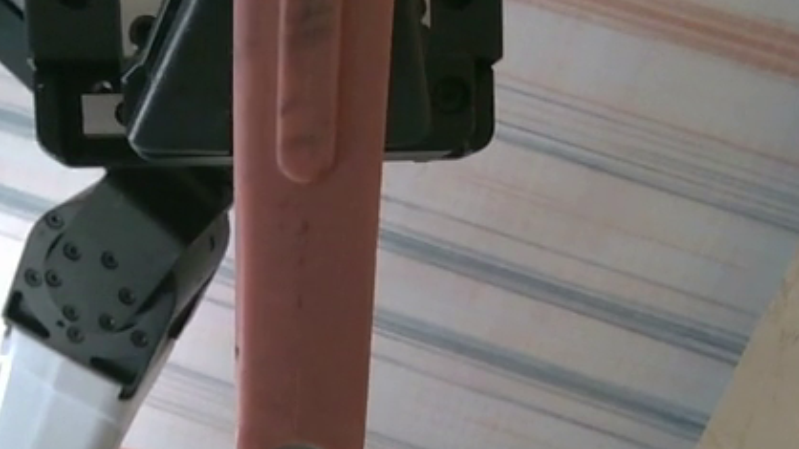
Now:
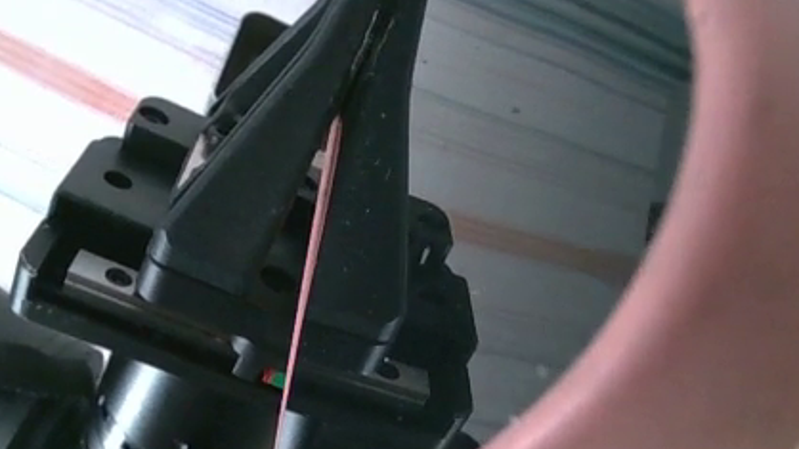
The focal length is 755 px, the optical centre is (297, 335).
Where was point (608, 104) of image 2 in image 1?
out of view
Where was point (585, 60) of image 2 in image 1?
out of view
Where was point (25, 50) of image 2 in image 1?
out of view
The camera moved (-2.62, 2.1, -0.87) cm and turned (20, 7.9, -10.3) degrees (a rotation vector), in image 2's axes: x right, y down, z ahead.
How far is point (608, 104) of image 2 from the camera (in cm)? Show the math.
Match in image 1: out of view, so can't triangulate
Depth ≈ 65.7 cm
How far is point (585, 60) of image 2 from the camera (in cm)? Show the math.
Match in image 1: out of view, so can't triangulate
Depth ≈ 66.0 cm
